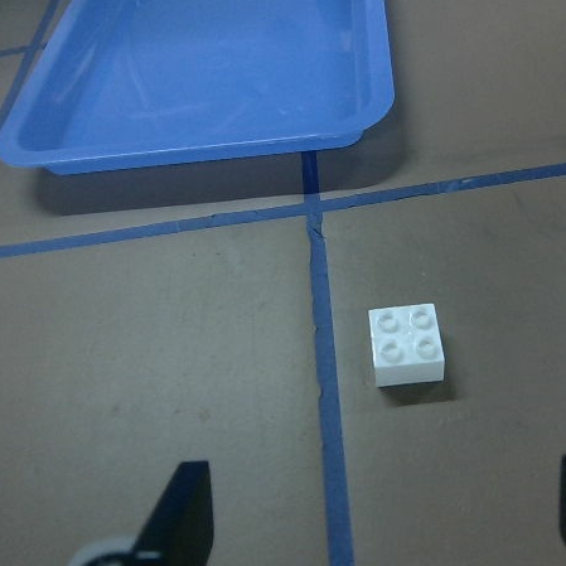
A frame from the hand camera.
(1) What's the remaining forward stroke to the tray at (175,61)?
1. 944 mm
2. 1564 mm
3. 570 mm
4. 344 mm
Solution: 4. 344 mm
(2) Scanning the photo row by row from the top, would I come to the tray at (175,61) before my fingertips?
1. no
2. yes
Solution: 2. yes
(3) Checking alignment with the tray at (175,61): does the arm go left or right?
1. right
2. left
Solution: 2. left
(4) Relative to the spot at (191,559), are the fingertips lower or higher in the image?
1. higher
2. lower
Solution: 1. higher
